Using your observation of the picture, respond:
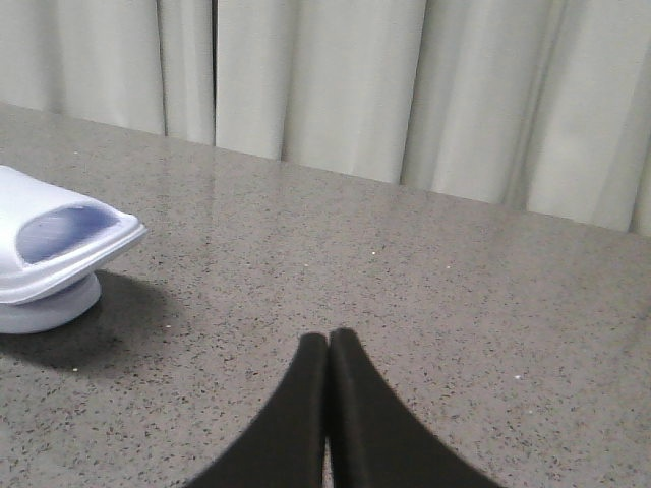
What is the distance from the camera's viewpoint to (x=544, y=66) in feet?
1.982

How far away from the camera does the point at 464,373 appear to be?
350 millimetres

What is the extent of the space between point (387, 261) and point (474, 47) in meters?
0.298

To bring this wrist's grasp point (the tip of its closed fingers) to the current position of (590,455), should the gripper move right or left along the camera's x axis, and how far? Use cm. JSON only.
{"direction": "right", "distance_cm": 15.5}

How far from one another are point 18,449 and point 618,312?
0.464 m

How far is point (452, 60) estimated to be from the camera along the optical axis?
0.616 meters

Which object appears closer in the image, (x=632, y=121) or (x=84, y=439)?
(x=84, y=439)

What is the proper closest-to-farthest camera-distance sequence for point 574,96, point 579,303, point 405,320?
point 405,320 < point 579,303 < point 574,96

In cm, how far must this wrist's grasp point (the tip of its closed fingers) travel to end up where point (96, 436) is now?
20.8

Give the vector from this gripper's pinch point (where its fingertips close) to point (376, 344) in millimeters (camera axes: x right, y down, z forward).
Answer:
(34, 49, 248)

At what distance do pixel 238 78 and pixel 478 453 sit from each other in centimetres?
53.1

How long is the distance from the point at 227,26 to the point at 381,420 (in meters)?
0.633

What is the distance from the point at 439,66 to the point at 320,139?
0.182m

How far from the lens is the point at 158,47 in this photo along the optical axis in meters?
0.680

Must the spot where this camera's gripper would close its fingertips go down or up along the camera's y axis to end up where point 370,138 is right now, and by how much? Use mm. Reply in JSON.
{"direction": "up", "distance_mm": 157}

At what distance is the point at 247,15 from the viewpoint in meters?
0.615

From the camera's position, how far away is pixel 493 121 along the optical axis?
24.54 inches

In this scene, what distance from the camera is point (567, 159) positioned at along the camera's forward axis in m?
0.623

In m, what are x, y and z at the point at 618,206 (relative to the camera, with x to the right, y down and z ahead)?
(0.363, -0.033, 0.629)

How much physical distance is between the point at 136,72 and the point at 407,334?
0.536 meters

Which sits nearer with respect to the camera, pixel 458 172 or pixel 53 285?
pixel 53 285

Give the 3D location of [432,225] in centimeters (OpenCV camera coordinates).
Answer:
(11.8, -1.0, 56.9)

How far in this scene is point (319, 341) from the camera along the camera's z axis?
107 millimetres

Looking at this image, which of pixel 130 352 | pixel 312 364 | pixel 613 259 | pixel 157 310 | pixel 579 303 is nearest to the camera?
pixel 312 364

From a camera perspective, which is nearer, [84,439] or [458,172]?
[84,439]

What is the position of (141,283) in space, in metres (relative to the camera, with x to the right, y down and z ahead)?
(-0.147, 0.039, 0.393)

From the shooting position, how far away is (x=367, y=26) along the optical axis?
611 mm
